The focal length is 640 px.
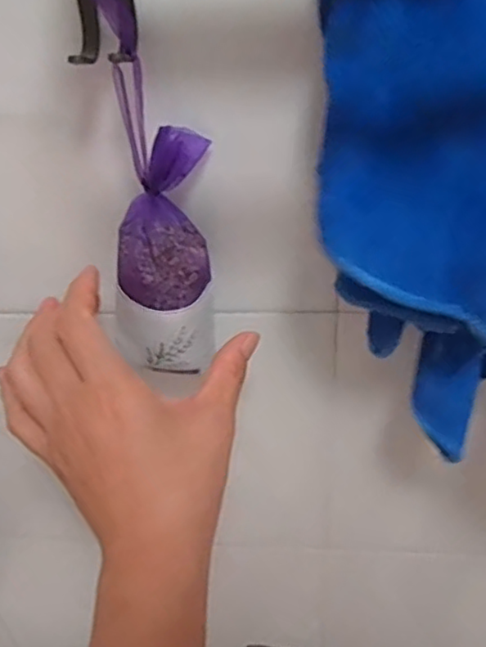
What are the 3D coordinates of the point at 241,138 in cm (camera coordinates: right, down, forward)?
(-0.1, -9.2, 31.5)

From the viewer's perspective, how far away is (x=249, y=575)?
3.553 feet

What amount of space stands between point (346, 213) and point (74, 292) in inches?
5.38

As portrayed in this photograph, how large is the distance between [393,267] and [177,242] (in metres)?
0.104

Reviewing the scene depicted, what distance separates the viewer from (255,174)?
32.6 centimetres

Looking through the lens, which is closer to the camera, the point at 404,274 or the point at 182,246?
the point at 404,274

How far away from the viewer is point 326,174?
0.271 metres

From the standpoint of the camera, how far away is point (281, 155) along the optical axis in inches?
12.58

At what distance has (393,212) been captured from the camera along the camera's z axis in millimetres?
269

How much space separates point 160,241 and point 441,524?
1.066 feet

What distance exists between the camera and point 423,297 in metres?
0.283

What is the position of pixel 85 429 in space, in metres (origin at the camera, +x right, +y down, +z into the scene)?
(-0.072, 0.048, 0.291)

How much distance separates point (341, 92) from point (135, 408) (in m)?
0.163

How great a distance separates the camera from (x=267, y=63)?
295 millimetres

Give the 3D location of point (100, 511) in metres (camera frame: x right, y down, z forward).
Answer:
(-0.066, 0.087, 0.296)

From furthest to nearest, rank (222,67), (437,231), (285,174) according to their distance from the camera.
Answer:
(285,174) > (222,67) > (437,231)

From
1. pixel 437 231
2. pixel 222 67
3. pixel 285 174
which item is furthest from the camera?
pixel 285 174

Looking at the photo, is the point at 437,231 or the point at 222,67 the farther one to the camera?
the point at 222,67

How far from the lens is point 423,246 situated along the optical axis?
271 mm

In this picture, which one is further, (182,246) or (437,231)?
(182,246)

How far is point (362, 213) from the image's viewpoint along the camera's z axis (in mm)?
273

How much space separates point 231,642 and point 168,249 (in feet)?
3.029
